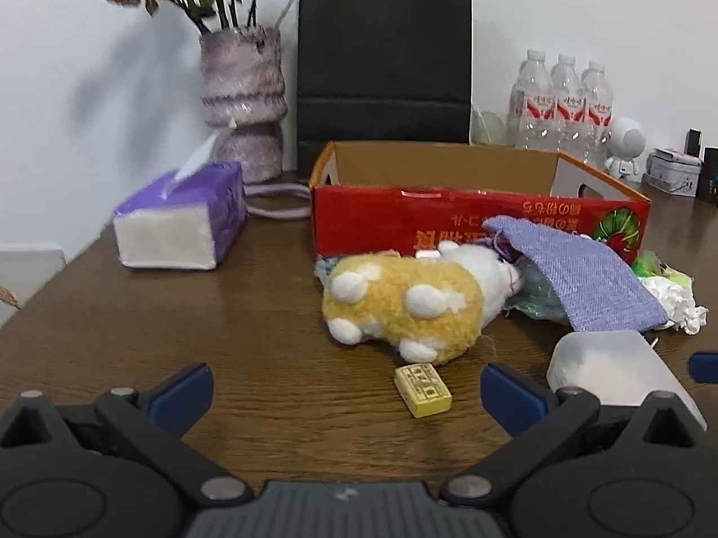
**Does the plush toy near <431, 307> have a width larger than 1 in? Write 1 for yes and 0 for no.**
1

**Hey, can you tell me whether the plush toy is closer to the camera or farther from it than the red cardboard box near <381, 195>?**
closer

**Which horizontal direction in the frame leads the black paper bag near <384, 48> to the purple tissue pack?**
left

